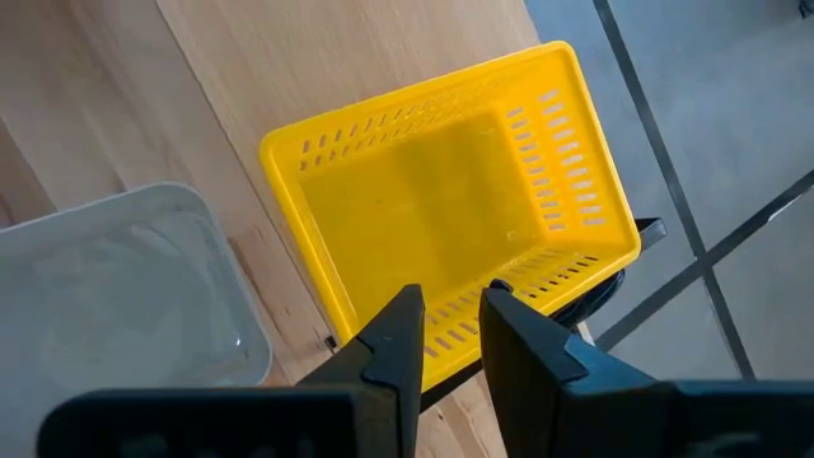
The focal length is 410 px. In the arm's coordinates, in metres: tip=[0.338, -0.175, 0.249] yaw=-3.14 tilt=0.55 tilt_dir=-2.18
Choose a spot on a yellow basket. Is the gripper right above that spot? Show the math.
Yellow basket: at (448, 188)
Going straight down, the gripper lands at: (363, 283)
Error right in the picture ≈ 0.047 m
Error up in the picture ≈ 0.053 m
Picture right, in the arm's axes = (cos(yaw), sin(yaw)) = (cos(-3.14), sin(-3.14)) = (-1.000, -0.002)
Picture up, in the arm's axes = (-sin(yaw), cos(yaw)) = (0.002, -1.000)
Move = error right · picture right + error up · picture up = 0.047 · (-1.000, -0.002) + 0.053 · (0.002, -1.000) = (-0.047, -0.053) m
Goal = tip + move = (0.338, -0.175) + (-0.047, -0.053) = (0.291, -0.228) m
Length of the move = √((-0.047)² + (-0.053)²) = 0.071 m
Lined up (within 0.02 m)? 0.071 ≥ 0.02, so no
